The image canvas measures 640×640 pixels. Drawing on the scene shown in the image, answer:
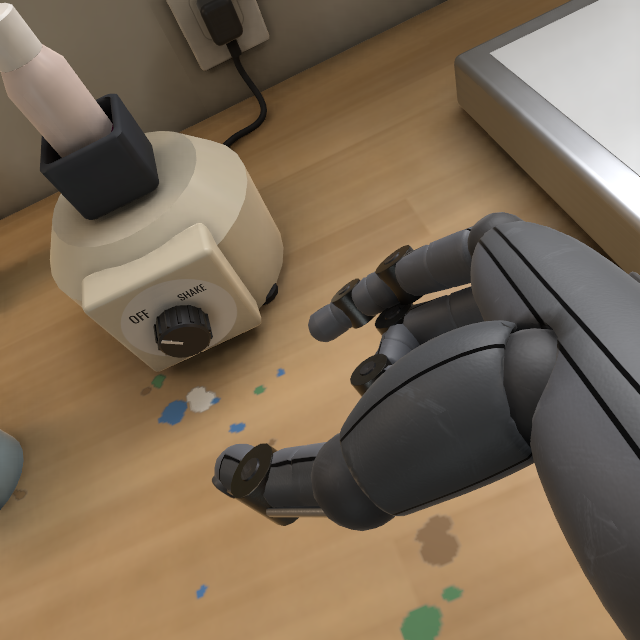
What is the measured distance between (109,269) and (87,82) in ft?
0.87

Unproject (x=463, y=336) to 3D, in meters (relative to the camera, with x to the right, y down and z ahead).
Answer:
(0.023, 0.003, 0.083)

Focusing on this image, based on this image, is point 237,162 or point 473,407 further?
point 237,162

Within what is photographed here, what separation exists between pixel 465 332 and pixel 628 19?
36.7 cm

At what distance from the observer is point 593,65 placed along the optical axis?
32.0 centimetres

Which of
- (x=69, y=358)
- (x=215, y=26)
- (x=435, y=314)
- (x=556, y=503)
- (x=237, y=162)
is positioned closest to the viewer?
(x=556, y=503)

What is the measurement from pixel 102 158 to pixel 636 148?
28.8 cm

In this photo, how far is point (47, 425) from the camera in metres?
0.35

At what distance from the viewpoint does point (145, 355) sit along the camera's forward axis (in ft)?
1.05

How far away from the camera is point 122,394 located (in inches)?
13.74

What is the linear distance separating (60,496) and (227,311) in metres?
0.16

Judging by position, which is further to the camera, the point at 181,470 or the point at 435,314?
the point at 181,470

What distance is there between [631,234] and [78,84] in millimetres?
293

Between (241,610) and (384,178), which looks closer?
(241,610)

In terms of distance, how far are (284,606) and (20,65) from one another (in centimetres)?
28.7

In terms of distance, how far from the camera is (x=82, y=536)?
29.9 cm

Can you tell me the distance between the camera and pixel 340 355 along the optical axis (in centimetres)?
31.4

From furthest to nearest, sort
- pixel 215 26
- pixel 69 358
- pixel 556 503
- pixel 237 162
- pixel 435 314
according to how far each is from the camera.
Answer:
1. pixel 215 26
2. pixel 69 358
3. pixel 237 162
4. pixel 435 314
5. pixel 556 503

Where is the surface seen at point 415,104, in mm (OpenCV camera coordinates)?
(80, -180, 426)

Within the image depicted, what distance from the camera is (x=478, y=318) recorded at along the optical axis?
0.13m

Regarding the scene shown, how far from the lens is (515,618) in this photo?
0.710 feet

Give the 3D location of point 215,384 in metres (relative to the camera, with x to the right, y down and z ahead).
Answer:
(-0.068, 0.042, 0.330)

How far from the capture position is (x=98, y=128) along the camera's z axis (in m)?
0.27
